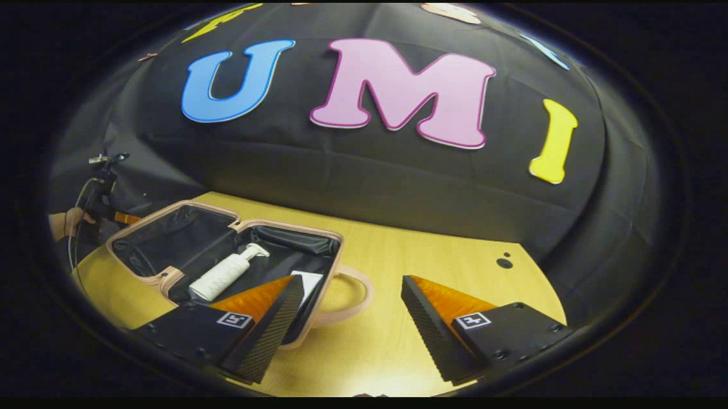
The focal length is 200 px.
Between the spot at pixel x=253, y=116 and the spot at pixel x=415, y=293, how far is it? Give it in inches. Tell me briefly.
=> Around 19.8 in, point to point.
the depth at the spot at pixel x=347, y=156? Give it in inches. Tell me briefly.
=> Its depth is about 16.8 in.
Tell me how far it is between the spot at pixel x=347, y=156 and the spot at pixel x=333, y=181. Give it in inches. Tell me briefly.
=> The distance is about 3.3 in.
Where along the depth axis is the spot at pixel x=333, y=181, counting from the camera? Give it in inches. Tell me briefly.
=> Depth: 18.5 in.
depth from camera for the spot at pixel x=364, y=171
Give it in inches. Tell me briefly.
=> Maybe 17.5 in.
